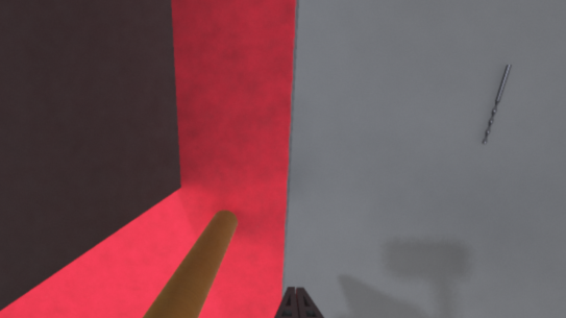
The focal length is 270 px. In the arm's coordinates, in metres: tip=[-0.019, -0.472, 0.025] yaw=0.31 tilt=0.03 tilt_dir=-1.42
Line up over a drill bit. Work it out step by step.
Drill bit: at (497, 100)
Going straight down, the gripper lands at: (289, 221)
Error right in the image ~ 0.162 m
Error up in the image ~ 0.107 m
Image right, in the arm's axes = (cos(yaw), sin(yaw)) = (cos(0.31), sin(0.31)) = (0.952, 0.305)
Image up, in the arm's axes = (-sin(yaw), cos(yaw)) = (-0.305, 0.952)
Move = error right * image right + error up * image up = 0.162 * (0.952, 0.305) + 0.107 * (-0.305, 0.952) = (0.122, 0.151) m
Target = tip + move = (-0.019, -0.472) + (0.122, 0.151) = (0.103, -0.321) m
Distance to move = sqrt(0.122**2 + 0.151**2) = 0.194 m
Lined up to begin with (within 0.02 m)? 0.194 >= 0.02, so no
